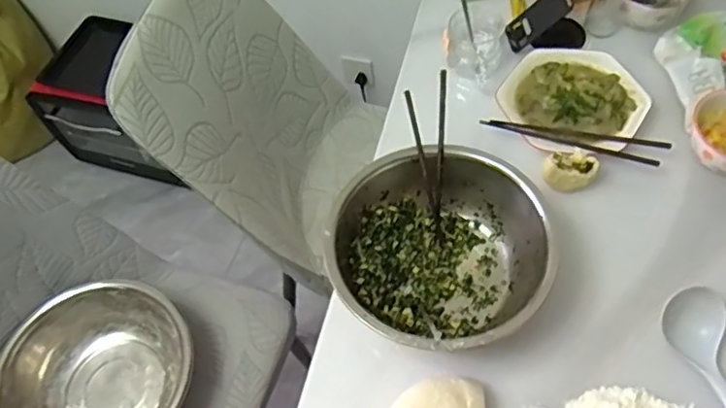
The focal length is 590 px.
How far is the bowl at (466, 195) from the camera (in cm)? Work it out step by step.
Edge pixels: (323, 248), (556, 248)
Actual size ≈ 28.4 cm
Size in the image = 556 − 323 = 233 px
Distance from the camera = focal length × actual size / size in the image = 590 × 28.4 / 233 = 71.9 cm
